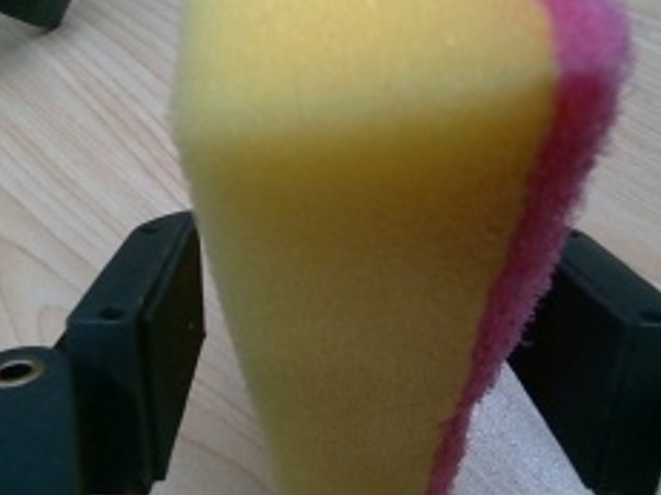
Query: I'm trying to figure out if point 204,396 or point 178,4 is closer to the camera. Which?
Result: point 204,396
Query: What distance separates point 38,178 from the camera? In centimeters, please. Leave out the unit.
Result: 19
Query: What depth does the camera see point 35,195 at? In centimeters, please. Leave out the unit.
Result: 18
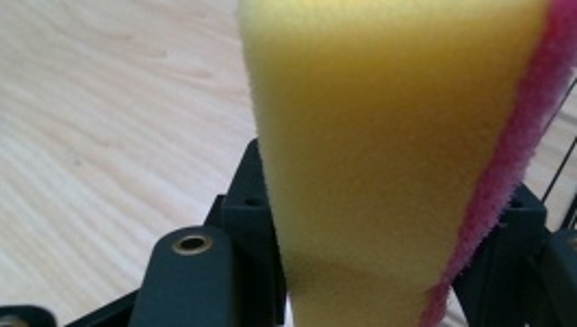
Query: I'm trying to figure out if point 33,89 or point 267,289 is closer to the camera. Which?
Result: point 267,289
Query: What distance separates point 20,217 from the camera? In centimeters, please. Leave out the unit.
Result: 28
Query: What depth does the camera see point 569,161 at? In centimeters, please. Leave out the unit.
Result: 30
